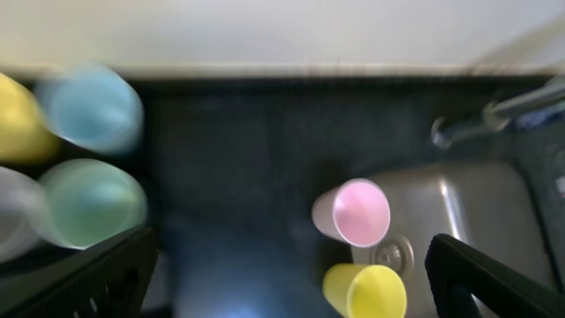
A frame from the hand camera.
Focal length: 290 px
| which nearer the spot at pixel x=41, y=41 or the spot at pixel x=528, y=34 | The spot at pixel x=41, y=41 |
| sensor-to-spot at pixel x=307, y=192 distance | 420 mm |
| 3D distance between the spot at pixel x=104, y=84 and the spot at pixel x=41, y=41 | 56 mm |
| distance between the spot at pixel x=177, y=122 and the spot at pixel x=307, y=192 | 206 mm |
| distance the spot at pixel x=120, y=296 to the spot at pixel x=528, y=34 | 536 mm |
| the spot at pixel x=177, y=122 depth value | 377 mm |
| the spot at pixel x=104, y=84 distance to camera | 281 mm |
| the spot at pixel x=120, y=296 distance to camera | 81 mm |
